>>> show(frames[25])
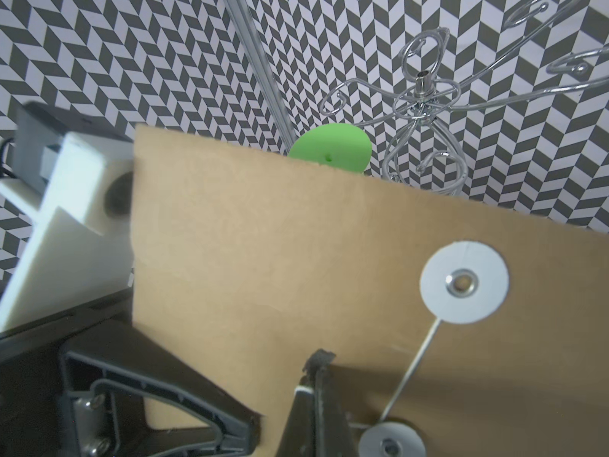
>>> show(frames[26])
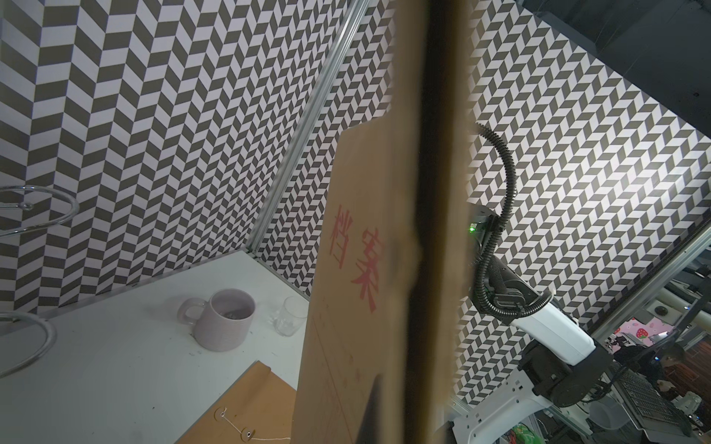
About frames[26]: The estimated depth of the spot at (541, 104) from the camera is 618 millimeters.
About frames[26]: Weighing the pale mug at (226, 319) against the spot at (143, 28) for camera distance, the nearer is the spot at (143, 28).
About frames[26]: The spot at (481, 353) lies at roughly 785 millimeters from the camera.
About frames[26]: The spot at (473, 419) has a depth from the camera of 490 millimeters.
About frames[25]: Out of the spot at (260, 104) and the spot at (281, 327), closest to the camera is the spot at (281, 327).
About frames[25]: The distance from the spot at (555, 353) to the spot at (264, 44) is 704 millimeters.
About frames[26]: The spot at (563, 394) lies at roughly 389 millimeters from the camera.
